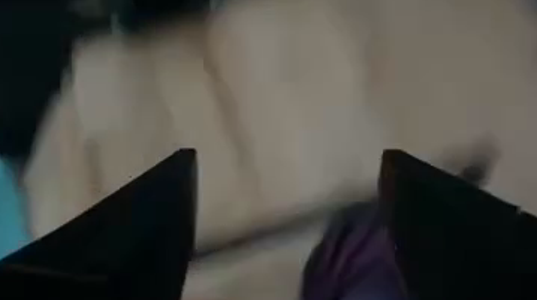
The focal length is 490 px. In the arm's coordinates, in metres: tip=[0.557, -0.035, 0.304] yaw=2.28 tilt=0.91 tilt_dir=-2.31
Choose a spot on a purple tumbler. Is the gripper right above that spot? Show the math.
Purple tumbler: pixel (356, 258)
Where the gripper would land: (321, 273)
Offset right in the image ≈ 0.015 m
Offset up in the image ≈ 0.005 m
Image right, in the arm's axes = (cos(yaw), sin(yaw)) = (cos(2.28), sin(2.28)) = (-0.651, 0.759)
Image up, in the arm's axes = (-sin(yaw), cos(yaw)) = (-0.759, -0.651)
Move = offset right × image right + offset up × image up = 0.015 × (-0.651, 0.759) + 0.005 × (-0.759, -0.651) = (-0.014, 0.008) m
Goal = tip + move = (0.557, -0.035) + (-0.014, 0.008) = (0.543, -0.027) m
Length of the move = √((-0.014)² + 0.008²) = 0.016 m
Lined up (within 0.02 m)? 0.016 < 0.02, so yes
